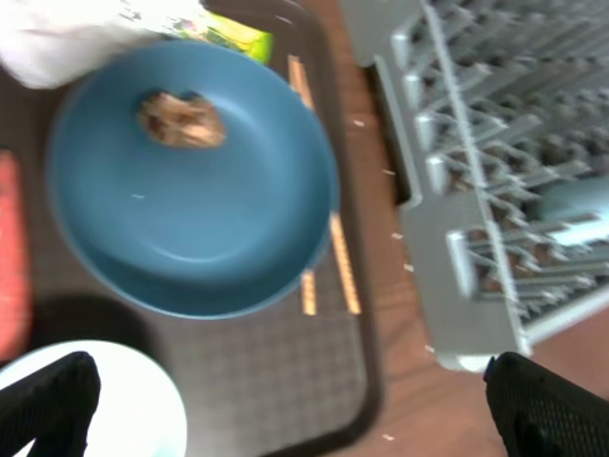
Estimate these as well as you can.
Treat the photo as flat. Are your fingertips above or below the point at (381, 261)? below
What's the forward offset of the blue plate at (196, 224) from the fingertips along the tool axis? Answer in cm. about 22.3cm
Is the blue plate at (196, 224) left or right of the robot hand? left
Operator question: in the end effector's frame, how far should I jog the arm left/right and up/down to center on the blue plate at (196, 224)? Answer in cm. left: 7.9cm / down: 6.8cm
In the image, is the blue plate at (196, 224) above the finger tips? yes
